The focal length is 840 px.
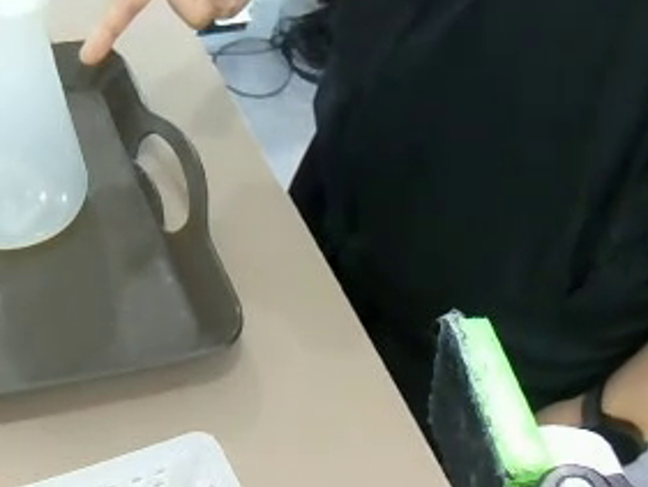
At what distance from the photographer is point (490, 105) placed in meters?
0.453

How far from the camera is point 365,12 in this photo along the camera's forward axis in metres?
0.519

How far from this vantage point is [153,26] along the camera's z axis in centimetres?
66.5

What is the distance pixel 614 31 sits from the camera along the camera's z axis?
0.388 metres

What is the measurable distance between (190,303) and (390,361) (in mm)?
187

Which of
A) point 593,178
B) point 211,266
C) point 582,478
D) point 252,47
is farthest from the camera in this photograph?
point 252,47

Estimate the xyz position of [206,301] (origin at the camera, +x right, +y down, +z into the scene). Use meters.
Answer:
(-0.067, 0.034, 0.479)

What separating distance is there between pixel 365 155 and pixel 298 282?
9.7cm

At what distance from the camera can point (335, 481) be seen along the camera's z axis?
1.425 ft

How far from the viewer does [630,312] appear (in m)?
0.480

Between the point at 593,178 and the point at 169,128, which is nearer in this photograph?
the point at 593,178

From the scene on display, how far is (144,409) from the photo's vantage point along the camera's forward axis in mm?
434

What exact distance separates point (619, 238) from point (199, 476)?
253 millimetres

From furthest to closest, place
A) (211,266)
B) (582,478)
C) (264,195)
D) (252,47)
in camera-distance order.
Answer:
(252,47), (264,195), (211,266), (582,478)

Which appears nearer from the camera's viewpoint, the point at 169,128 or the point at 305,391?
the point at 305,391

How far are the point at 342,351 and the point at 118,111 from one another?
235mm

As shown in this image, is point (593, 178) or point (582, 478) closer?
point (582, 478)

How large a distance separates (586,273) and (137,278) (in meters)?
0.263

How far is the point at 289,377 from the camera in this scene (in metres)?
0.473

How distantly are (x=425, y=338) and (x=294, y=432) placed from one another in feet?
0.506

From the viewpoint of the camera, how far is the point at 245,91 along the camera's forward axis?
2018mm

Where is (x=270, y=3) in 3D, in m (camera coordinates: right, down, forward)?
(-0.130, -0.625, 2.126)

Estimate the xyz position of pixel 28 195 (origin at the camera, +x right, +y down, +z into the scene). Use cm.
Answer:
(-16.7, -2.6, 45.5)
